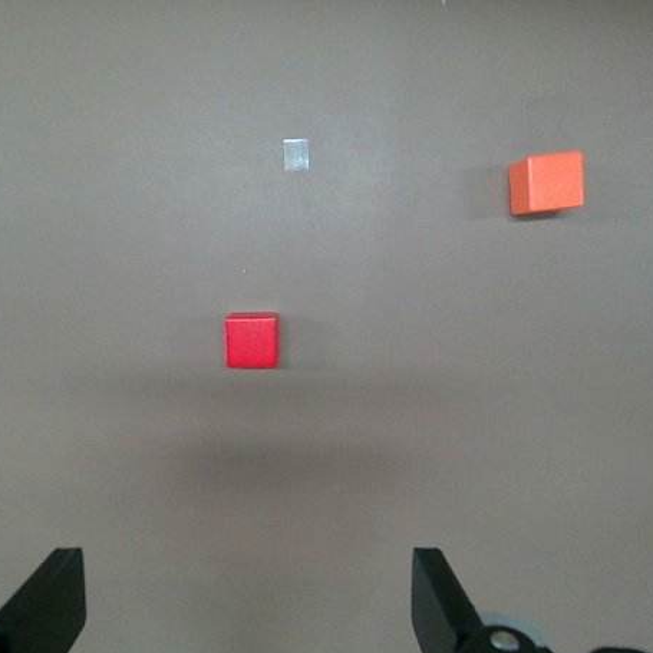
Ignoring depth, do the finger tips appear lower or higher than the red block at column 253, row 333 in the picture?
lower
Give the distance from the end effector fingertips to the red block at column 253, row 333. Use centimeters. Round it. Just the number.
38
